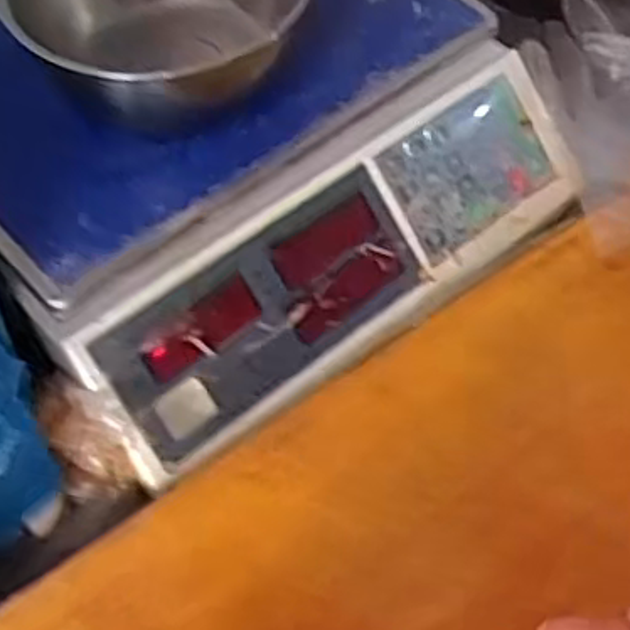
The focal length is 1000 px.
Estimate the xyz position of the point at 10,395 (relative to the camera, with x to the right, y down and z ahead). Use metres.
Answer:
(-0.141, 0.037, 0.475)

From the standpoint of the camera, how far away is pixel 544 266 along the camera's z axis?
589mm

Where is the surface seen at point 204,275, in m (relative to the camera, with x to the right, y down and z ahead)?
(-0.058, -0.021, 0.531)

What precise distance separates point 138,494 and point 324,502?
0.11 meters

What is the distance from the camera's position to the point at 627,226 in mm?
600

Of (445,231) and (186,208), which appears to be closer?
(186,208)

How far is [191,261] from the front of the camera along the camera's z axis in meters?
0.53

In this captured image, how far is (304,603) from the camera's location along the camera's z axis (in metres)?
0.48

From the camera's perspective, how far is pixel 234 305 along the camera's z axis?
542 millimetres

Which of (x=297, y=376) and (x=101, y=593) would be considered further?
(x=297, y=376)

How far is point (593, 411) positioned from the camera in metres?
0.53

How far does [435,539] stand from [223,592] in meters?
0.10

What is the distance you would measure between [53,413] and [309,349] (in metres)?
0.14

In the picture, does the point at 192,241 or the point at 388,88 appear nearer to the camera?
the point at 192,241

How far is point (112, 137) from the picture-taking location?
0.56 meters

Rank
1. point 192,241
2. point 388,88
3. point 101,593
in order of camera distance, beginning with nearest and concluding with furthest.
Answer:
point 101,593, point 192,241, point 388,88

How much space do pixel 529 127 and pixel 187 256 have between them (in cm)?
24.4

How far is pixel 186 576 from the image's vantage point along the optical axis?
0.48 m

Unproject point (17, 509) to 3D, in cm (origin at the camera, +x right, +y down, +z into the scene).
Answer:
(-14.2, 9.2, 49.2)

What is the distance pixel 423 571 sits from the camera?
0.48m

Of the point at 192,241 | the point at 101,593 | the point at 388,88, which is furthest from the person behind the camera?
the point at 388,88

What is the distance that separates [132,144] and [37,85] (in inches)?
3.01

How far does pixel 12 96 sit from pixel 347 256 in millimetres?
212
